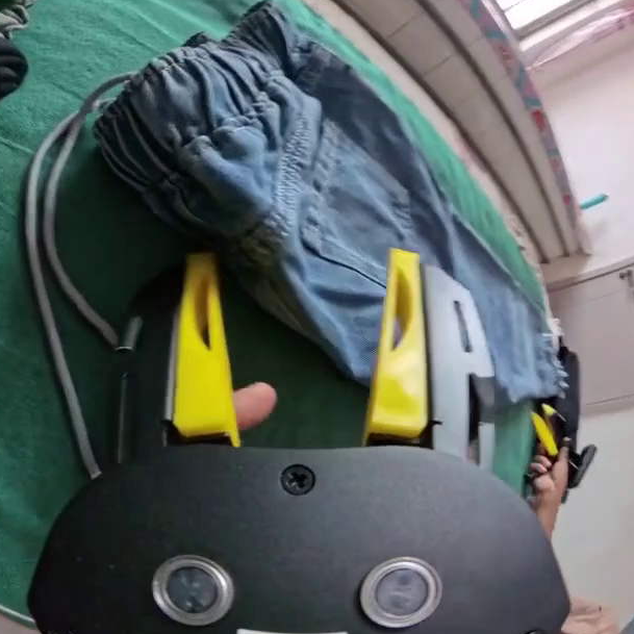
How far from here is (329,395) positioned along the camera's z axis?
243 mm

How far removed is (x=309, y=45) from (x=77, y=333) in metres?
0.332

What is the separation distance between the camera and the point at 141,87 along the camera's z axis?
0.333ft

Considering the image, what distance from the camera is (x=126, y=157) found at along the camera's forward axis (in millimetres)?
125

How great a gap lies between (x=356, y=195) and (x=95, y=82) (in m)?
0.268

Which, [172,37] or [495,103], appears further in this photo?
[495,103]

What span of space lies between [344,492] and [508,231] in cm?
107.0

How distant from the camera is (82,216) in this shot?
137 millimetres

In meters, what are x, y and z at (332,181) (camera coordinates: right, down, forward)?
(0.016, -0.130, 0.262)

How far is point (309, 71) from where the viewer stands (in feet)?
0.772

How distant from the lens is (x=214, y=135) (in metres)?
0.122

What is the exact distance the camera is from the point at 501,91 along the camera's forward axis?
0.995 meters

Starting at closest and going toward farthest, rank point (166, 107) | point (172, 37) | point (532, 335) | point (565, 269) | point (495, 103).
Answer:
point (166, 107) → point (172, 37) → point (532, 335) → point (495, 103) → point (565, 269)

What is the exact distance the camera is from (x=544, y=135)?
3.860ft

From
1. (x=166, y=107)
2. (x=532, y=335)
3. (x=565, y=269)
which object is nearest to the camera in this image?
(x=166, y=107)

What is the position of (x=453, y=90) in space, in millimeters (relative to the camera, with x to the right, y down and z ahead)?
(701, -1074, 1058)

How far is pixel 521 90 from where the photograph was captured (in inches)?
37.54

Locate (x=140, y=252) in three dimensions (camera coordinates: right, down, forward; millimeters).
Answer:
(-112, -37, 160)

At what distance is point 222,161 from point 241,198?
0.020 metres

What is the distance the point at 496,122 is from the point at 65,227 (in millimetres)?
1840

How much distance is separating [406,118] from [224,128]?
50.7 cm

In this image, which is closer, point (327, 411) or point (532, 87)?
point (327, 411)

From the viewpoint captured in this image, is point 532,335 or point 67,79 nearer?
point 67,79
